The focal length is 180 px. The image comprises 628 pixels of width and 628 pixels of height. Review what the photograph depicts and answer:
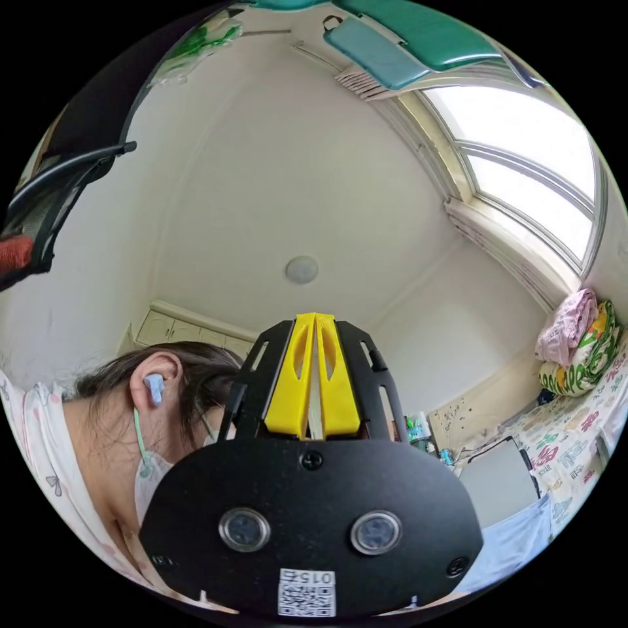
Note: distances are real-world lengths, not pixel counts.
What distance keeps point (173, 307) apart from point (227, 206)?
116.50 inches

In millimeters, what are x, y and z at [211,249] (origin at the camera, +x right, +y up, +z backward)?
(-1977, 1474, -3235)

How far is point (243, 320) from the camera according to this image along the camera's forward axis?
4.704 m

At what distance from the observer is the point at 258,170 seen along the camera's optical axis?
238.8 centimetres

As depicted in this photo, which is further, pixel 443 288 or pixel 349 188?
pixel 443 288

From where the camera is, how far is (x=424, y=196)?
2934mm

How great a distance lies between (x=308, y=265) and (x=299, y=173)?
6.157 feet

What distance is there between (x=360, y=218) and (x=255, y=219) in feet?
6.659

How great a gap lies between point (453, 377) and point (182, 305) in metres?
6.630

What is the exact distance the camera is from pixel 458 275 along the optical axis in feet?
12.013

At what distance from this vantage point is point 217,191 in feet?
8.204

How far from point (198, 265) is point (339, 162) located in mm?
3418

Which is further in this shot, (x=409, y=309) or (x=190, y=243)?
(x=409, y=309)

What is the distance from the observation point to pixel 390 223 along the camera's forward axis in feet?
11.069

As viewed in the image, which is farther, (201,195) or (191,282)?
(191,282)

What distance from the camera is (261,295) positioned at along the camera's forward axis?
4.234m

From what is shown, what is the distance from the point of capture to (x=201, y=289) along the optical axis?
3.830m

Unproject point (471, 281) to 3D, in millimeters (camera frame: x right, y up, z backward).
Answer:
(3884, 988, -3351)

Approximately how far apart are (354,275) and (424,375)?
2939mm

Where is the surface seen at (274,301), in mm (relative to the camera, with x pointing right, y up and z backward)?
(-860, 529, -4418)

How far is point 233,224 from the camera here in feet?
9.810
